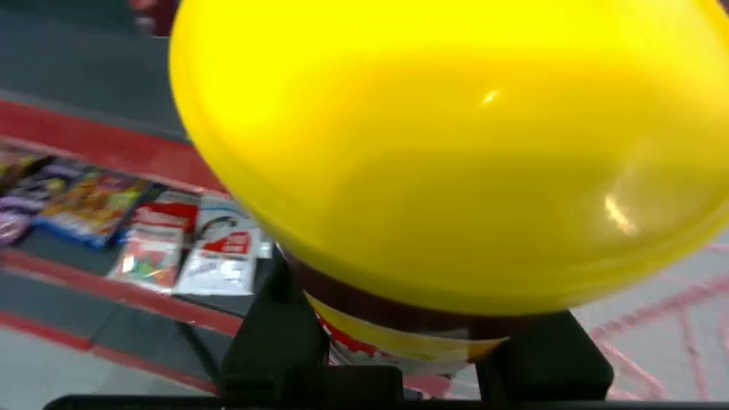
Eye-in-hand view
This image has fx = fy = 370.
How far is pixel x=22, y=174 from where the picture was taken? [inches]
31.9 inches

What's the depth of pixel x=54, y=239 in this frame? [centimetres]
72.4 centimetres

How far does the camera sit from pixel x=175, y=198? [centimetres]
76.5 centimetres

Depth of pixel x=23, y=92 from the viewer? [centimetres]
35.5 centimetres

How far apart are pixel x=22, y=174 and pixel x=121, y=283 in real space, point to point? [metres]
0.377 metres

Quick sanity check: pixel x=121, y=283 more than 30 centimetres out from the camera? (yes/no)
Yes

